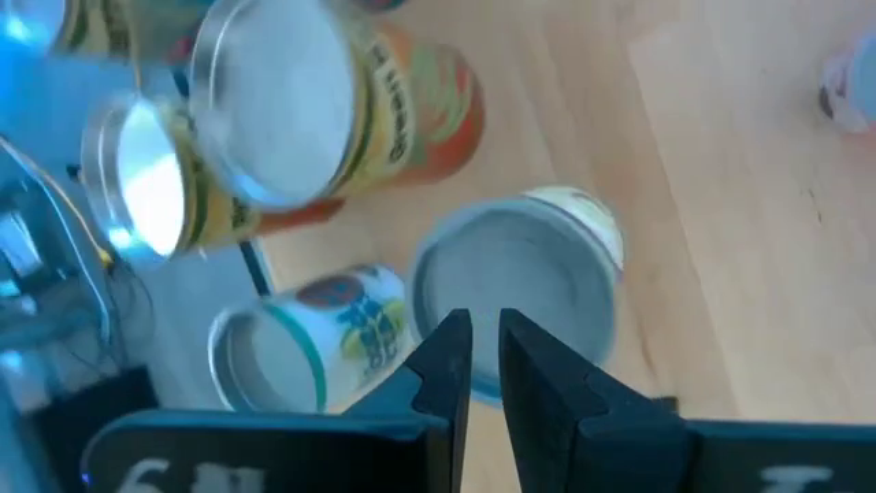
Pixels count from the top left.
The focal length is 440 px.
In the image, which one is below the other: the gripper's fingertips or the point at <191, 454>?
the point at <191, 454>
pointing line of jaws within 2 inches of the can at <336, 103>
nope
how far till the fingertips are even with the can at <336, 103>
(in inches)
around 1.5 inches
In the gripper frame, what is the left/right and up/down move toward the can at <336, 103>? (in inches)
1.6 inches left, 2.0 inches up
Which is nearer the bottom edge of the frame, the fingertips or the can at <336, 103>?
the fingertips
